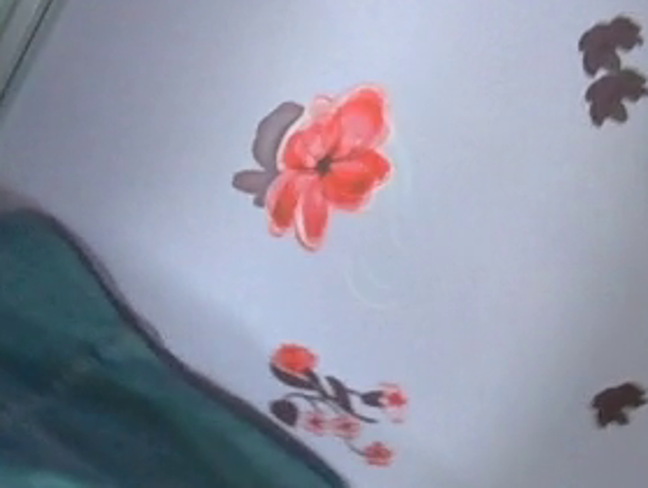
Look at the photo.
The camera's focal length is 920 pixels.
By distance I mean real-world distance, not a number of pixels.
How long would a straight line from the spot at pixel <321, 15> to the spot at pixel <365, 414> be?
roughly 276 mm
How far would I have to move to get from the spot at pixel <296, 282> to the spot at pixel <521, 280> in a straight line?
About 157 mm apart.
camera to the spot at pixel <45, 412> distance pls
It's 572 mm away.
